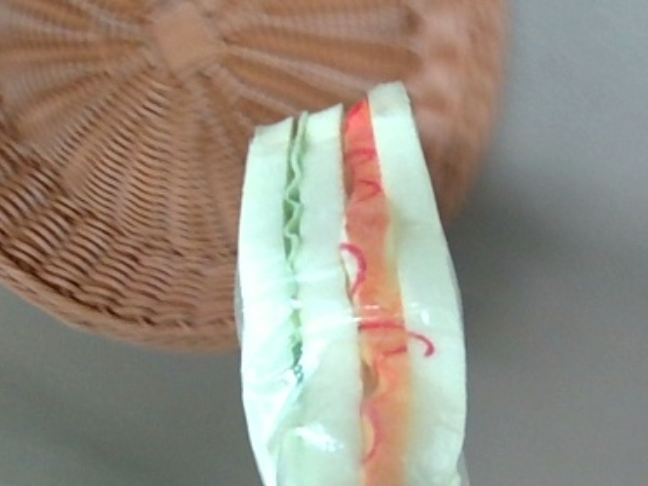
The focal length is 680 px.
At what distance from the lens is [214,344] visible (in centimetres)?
33.6

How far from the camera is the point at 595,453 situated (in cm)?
36.3

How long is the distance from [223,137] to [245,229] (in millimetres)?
199

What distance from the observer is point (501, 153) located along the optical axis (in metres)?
0.33

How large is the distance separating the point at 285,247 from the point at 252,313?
0.02 metres

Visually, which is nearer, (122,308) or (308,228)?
(308,228)

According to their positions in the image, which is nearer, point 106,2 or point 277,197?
point 277,197

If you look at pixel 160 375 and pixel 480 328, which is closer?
pixel 480 328

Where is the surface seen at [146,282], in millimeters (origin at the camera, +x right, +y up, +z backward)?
(-90, -21, -363)

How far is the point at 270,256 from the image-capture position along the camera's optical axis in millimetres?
155

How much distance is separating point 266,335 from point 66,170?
269 millimetres

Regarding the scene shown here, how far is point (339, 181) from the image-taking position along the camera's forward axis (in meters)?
0.16

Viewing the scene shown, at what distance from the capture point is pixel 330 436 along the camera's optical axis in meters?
0.13

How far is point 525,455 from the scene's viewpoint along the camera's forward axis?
0.37 metres

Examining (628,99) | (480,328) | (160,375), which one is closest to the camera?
(628,99)

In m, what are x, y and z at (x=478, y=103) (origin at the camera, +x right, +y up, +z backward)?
(0.064, 0.058, -0.278)

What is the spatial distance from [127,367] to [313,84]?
20.9 cm

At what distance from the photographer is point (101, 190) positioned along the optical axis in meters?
0.37

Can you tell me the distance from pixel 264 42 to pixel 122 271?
0.14 metres

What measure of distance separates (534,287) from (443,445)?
9.38 inches

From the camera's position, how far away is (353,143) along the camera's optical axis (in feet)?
0.56

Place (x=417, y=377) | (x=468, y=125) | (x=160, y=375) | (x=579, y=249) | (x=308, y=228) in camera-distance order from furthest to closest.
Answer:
(x=160, y=375), (x=579, y=249), (x=468, y=125), (x=308, y=228), (x=417, y=377)

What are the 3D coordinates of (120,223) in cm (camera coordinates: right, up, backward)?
(-10.7, 1.0, -38.0)
